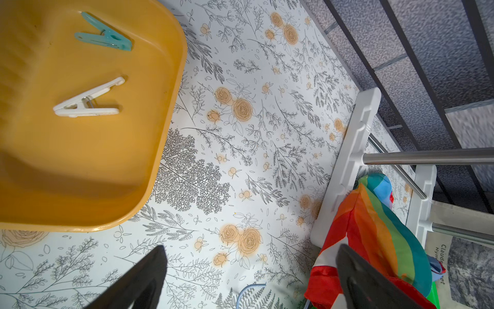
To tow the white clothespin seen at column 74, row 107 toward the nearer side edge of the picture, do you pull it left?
yes
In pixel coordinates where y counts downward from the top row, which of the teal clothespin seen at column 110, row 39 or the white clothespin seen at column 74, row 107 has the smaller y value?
the teal clothespin
